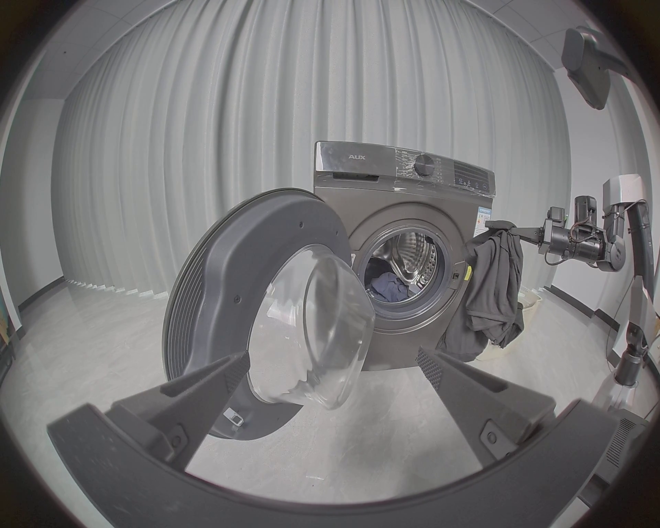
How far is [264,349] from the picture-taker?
197 mm

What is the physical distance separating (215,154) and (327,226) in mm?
974

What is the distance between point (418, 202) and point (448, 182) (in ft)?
0.368

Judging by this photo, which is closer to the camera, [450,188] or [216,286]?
[216,286]

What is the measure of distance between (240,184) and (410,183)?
2.907ft

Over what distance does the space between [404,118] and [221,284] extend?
1206 millimetres

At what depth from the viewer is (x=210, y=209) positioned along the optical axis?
91.0 cm

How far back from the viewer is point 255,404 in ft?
0.643

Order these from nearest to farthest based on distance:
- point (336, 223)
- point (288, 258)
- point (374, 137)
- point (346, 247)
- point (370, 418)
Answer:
point (288, 258), point (336, 223), point (346, 247), point (370, 418), point (374, 137)

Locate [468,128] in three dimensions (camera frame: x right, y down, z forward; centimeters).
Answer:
(90.3, -87.2, 80.5)

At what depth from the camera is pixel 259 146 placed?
32.82 inches

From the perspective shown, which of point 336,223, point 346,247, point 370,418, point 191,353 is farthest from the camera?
point 370,418

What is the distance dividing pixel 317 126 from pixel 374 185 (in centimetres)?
66.7

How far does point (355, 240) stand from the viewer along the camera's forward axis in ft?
1.668

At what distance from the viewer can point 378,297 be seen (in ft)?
2.438

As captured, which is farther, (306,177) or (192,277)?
(306,177)

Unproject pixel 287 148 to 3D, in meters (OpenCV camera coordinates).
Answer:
(-0.230, -0.617, 0.854)

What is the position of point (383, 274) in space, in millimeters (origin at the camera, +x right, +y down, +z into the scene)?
(234, 55, 762)

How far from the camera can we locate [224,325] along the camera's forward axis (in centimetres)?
15.5

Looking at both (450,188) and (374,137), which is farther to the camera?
(374,137)

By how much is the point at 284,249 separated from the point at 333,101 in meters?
1.037

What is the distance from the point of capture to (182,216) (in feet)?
2.981

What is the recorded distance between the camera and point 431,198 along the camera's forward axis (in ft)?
1.486
